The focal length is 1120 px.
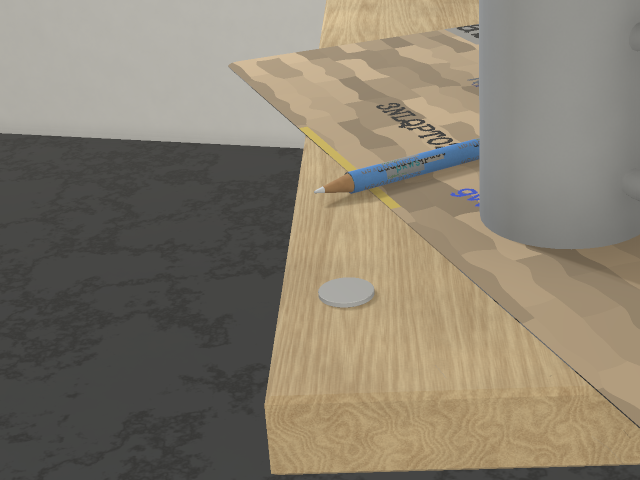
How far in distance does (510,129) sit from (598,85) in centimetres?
3.6

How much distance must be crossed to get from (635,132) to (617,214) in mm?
32

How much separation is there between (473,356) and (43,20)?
3.251 meters

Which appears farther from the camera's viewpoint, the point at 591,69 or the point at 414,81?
the point at 414,81

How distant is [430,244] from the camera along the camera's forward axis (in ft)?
1.430

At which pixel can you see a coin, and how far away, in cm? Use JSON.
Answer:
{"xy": [346, 292], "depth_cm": 39.9}

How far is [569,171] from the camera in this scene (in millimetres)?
410

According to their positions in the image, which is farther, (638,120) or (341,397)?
(638,120)

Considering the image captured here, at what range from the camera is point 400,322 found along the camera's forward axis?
0.381 m

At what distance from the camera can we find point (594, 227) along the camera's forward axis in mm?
419

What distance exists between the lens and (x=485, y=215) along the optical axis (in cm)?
44.5

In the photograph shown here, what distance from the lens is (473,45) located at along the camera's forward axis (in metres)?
0.697

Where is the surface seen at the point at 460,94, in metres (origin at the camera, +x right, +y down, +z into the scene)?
(0.076, -0.079, 0.607)

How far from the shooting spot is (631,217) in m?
0.424

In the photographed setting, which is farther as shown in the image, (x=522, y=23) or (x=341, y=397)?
(x=522, y=23)

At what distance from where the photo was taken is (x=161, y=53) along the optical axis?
10.913 feet

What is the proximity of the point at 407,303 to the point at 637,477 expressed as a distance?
1.522m

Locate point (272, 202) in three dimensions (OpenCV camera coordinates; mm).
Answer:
(-125, -98, 2944)
